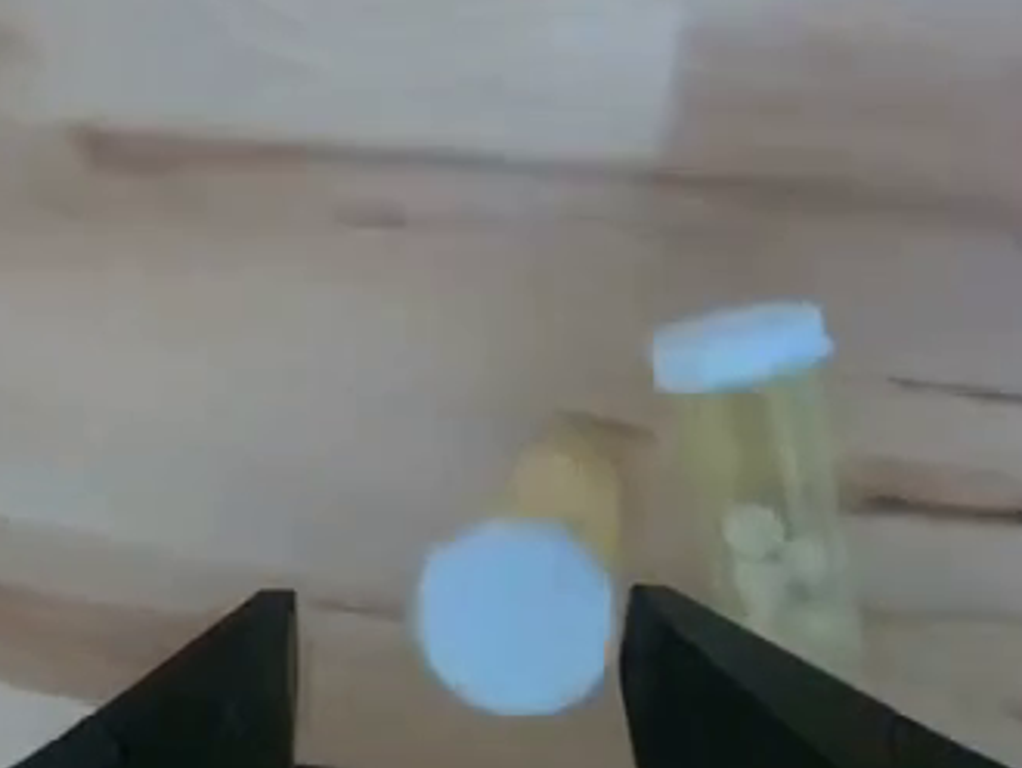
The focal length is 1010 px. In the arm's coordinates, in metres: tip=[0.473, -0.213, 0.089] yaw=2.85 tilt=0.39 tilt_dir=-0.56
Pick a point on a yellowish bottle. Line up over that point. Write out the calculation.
Yellowish bottle: at (760, 487)
Spot straight below the gripper: (519, 549)
Error right in the image ≈ 0.030 m
Error up in the image ≈ -0.006 m (measured in the arm's xy plane; from this camera angle, the point appears above the landing spot)
Image right, in the arm's axes = (cos(yaw), sin(yaw)) = (cos(2.85), sin(2.85)) = (-0.958, 0.287)
Image up, in the arm's axes = (-sin(yaw), cos(yaw)) = (-0.287, -0.958)
Move = error right × image right + error up × image up = 0.030 × (-0.958, 0.287) + (-0.006) × (-0.287, -0.958) = (-0.027, 0.014) m
Target = tip + move = (0.473, -0.213) + (-0.027, 0.014) = (0.446, -0.199) m
Length of the move = √((-0.027)² + 0.014²) = 0.030 m
Lined up already (within 0.02 m)? 0.030 ≥ 0.02, so no
